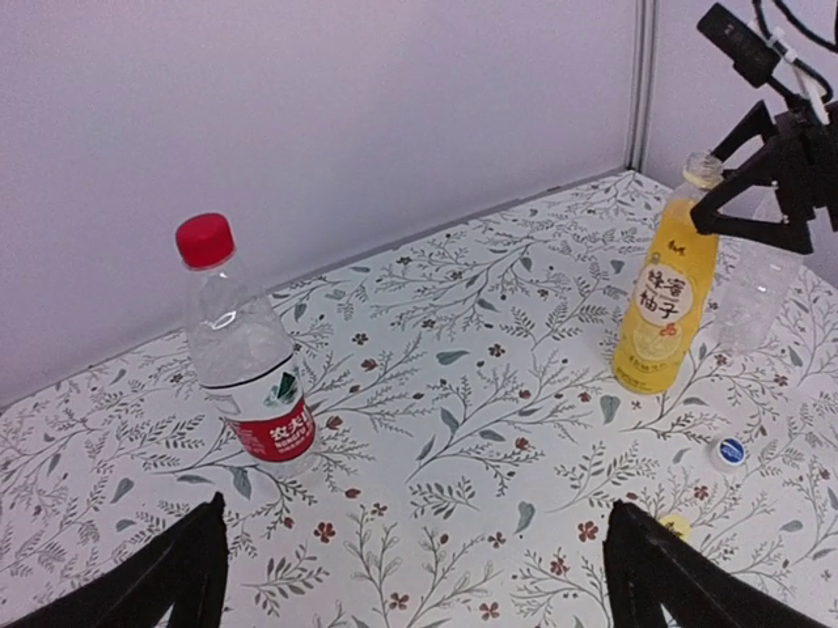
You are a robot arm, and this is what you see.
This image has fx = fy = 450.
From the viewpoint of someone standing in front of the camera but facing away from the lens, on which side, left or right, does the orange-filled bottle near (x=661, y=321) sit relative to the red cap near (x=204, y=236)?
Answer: right
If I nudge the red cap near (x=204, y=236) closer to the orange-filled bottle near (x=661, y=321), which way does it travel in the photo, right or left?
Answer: right
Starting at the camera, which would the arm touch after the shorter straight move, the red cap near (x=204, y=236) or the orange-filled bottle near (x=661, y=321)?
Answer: the red cap
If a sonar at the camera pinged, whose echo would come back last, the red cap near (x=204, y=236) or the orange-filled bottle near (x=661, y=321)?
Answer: the orange-filled bottle
